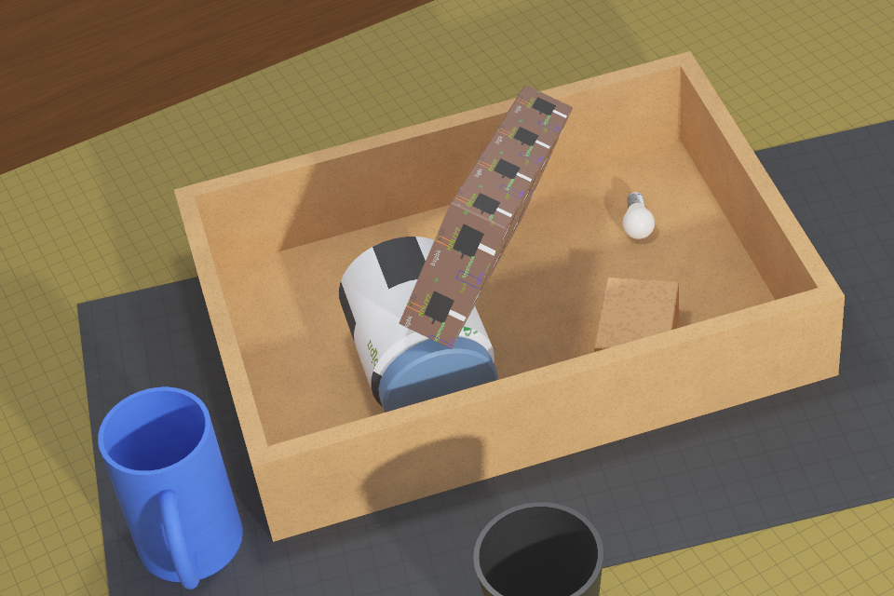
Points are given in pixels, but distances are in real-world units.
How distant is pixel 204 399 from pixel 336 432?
16.2 cm

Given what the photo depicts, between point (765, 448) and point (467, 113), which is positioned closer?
point (765, 448)

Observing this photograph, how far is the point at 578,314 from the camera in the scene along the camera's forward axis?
126.3cm

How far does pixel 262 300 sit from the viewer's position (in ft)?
4.27

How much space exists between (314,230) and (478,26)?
267mm

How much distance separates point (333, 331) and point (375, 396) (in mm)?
105

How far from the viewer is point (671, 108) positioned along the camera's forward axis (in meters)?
1.35

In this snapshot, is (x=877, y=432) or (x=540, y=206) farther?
(x=540, y=206)

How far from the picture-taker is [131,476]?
107.1cm

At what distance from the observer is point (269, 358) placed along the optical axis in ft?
4.14

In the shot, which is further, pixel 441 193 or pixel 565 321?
pixel 441 193

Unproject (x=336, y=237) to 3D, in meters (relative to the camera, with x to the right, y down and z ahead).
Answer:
(-0.079, -0.043, 1.338)

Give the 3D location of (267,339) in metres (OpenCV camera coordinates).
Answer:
(-0.123, 0.028, 1.275)

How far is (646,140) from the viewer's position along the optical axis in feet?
4.47

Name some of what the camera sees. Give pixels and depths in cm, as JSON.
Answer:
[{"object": "bulb", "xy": [638, 217], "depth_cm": 129.1}, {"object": "jar", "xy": [399, 348], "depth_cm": 115.7}]

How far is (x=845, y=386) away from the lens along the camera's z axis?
1.20 metres

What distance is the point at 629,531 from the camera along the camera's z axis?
113.8 cm

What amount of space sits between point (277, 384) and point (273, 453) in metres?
0.14
